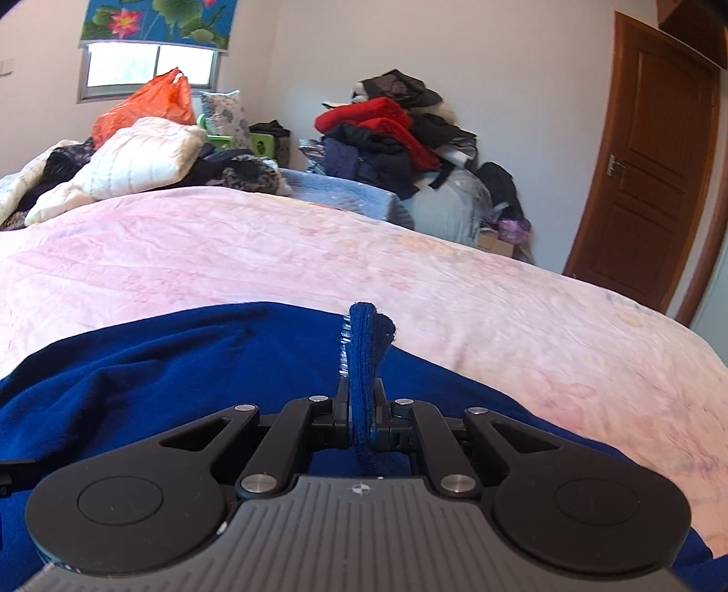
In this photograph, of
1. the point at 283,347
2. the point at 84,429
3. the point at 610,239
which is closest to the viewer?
the point at 84,429

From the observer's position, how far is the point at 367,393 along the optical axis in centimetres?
10.3

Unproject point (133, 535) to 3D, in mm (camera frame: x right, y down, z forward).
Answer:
(-36, 37, 35)

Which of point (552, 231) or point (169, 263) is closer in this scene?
point (169, 263)

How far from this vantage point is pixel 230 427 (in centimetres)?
7.4

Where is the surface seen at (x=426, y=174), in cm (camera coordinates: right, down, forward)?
(35.8, -70.6, 174.3)

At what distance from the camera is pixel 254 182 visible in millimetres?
740

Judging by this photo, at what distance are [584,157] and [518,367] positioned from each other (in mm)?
2138

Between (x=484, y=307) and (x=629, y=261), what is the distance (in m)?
2.16

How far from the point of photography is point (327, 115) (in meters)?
1.75

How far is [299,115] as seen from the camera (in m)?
2.44

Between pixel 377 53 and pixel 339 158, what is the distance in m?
1.17

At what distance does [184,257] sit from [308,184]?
0.60 meters

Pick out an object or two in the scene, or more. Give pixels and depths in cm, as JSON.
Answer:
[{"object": "dark blue knitted sweater", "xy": [173, 360], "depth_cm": 23.1}]

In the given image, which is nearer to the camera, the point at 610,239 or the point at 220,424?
the point at 220,424

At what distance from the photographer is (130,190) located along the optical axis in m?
0.62

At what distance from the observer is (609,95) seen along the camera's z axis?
140.8cm

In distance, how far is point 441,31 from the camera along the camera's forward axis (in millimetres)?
1714
